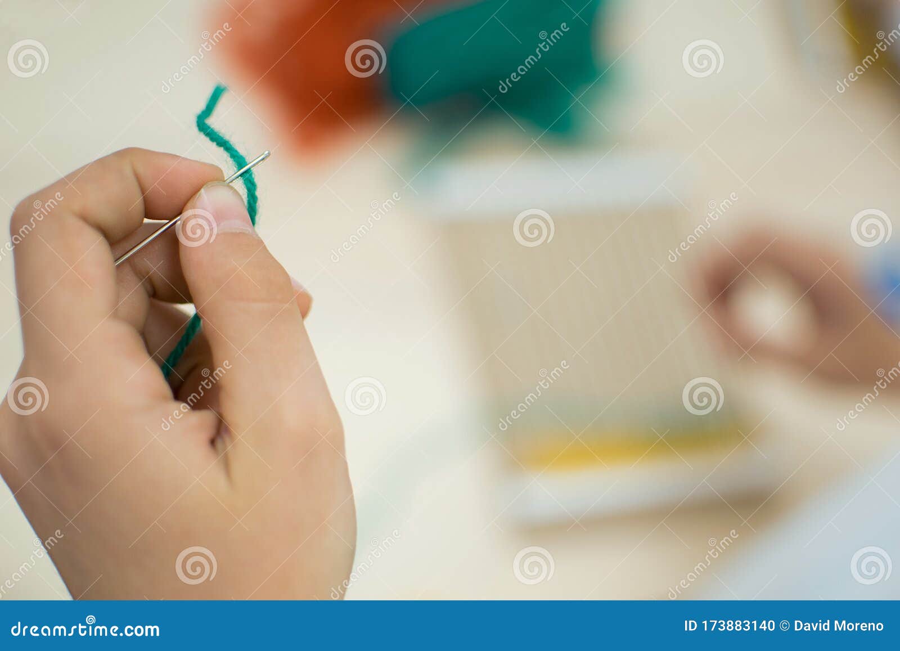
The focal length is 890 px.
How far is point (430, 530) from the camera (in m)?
0.260
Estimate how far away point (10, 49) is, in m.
0.267
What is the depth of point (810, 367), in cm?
28.1
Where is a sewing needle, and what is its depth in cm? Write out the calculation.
Pixel: (176, 218)
Endpoints: (115, 263), (270, 151)
Apparent size = √((270 − 115)² + (263 − 151)²) = 191 px
Real size ≈ 4.2 cm
Depth = focal length × real size ÷ apparent size = 890 × 4.2 ÷ 191 = 19.6 cm
